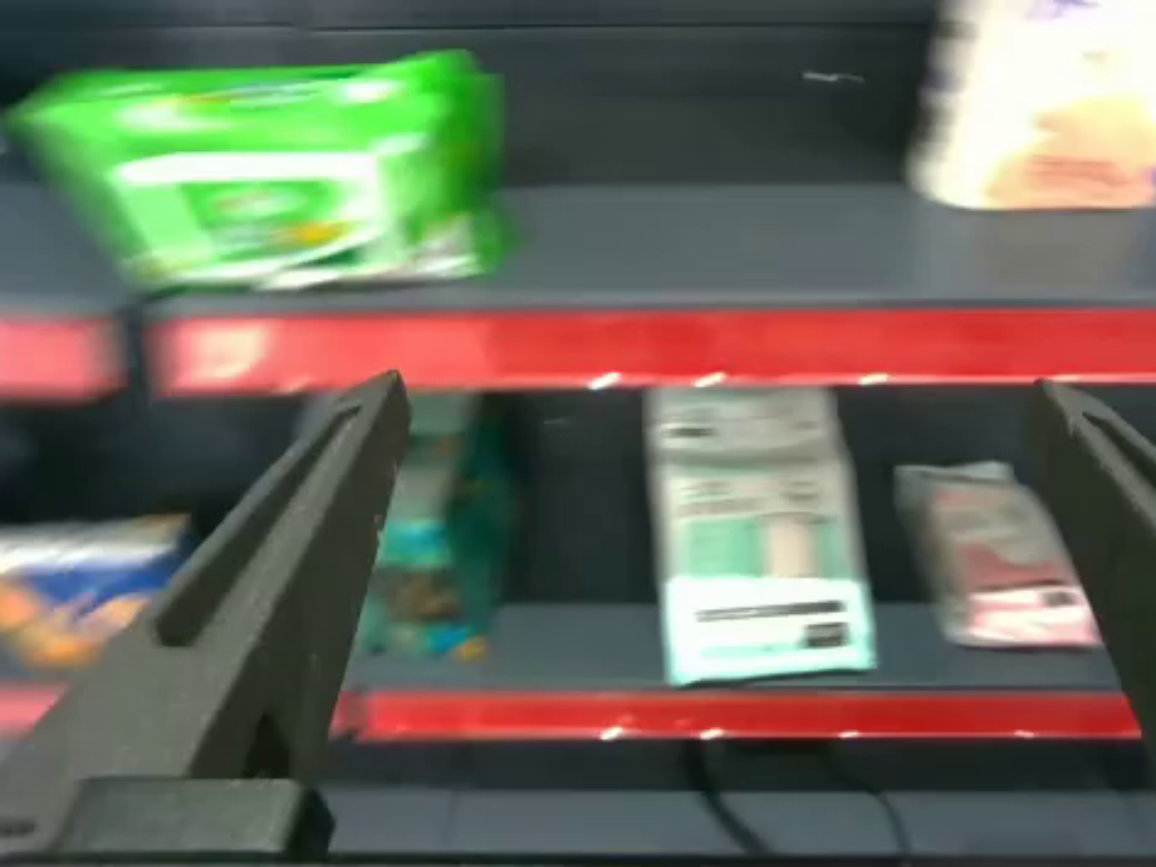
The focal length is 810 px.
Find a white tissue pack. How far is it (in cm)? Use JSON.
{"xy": [1081, 96], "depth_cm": 44.8}
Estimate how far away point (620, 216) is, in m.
0.505
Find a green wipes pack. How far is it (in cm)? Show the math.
Location: (258, 167)
Opposite edges: (251, 70), (263, 287)
Span in the image = √((263 - 251)² + (287 - 70)²) = 217 px
Physical span ≈ 11.1 cm
Depth = focal length · physical span / span in the image = 810 · 11.1 / 217 = 41.4 cm
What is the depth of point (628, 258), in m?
0.464
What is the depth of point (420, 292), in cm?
44.1
